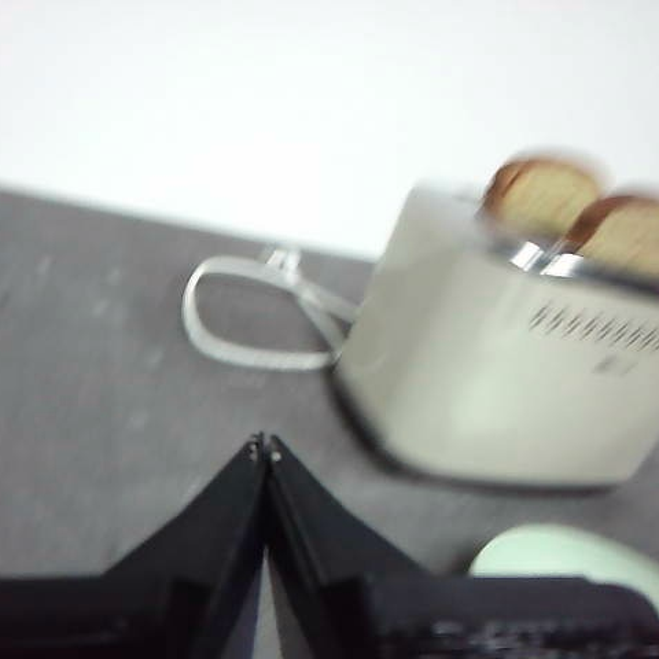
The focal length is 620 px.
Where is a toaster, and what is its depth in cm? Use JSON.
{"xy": [503, 360], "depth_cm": 39.6}
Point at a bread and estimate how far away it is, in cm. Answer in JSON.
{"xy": [633, 234], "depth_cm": 40.7}
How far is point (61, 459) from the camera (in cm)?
37.5
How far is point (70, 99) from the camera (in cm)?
71.5
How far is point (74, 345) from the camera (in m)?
0.493
